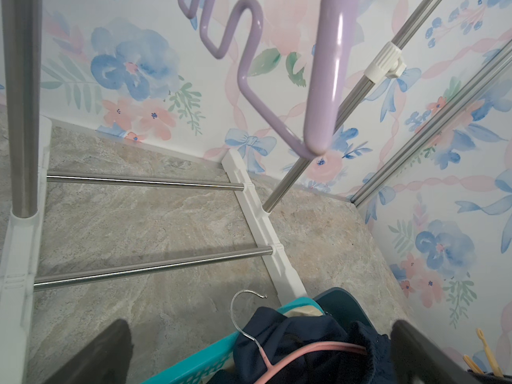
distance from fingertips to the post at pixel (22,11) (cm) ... 25.4
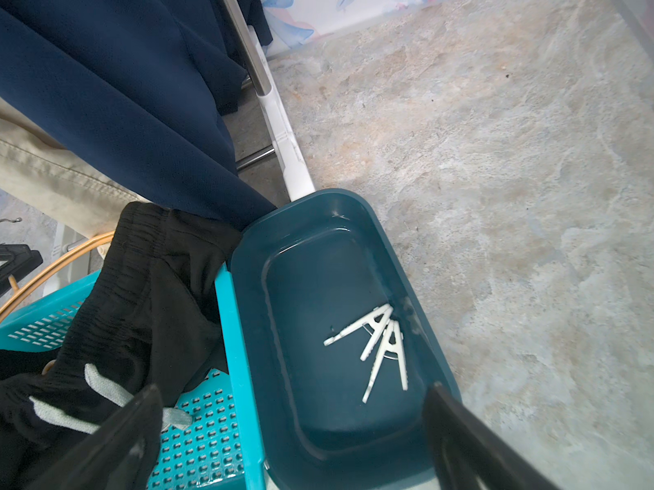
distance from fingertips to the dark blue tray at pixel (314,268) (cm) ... 24.3
